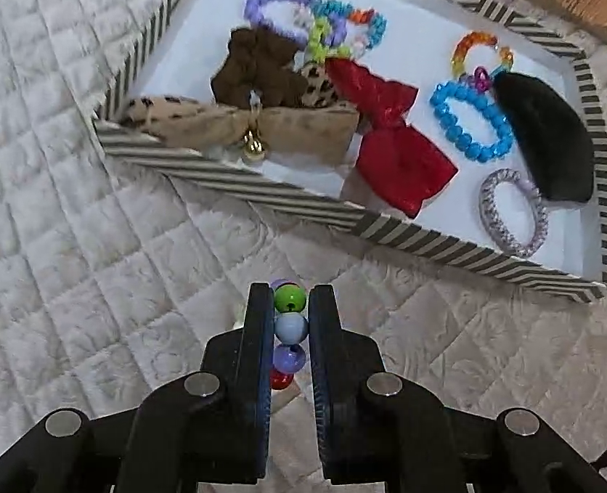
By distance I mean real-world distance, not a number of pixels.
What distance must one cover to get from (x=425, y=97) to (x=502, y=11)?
0.403 feet

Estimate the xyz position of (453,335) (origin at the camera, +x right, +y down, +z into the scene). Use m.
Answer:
(0.084, 0.051, 0.240)

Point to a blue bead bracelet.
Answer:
[472, 118]

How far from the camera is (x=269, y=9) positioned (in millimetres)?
291

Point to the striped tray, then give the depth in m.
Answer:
(352, 220), 0.226 m

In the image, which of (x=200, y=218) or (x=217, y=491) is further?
(x=200, y=218)

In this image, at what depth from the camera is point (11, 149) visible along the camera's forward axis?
8.74 inches

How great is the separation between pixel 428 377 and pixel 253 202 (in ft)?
0.437

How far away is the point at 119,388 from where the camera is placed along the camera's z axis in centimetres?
19.3

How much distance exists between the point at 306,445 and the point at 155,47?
0.781 feet

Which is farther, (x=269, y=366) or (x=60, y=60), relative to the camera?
(x=60, y=60)

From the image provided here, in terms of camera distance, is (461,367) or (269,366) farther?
(461,367)

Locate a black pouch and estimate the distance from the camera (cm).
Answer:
[548, 140], 27.6 cm

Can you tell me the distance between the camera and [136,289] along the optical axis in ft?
0.696

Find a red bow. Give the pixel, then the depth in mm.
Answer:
[392,147], 235 mm

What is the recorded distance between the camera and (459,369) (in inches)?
9.21

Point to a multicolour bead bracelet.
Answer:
(290, 330)

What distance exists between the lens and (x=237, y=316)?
0.219 m

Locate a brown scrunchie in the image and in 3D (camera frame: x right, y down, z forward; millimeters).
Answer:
(254, 67), at (-28, -104, 247)

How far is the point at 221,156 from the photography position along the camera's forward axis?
0.239 metres

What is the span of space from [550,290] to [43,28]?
0.388m

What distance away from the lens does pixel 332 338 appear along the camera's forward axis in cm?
9.9

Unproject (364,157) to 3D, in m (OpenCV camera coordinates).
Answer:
(0.030, -0.043, 0.216)
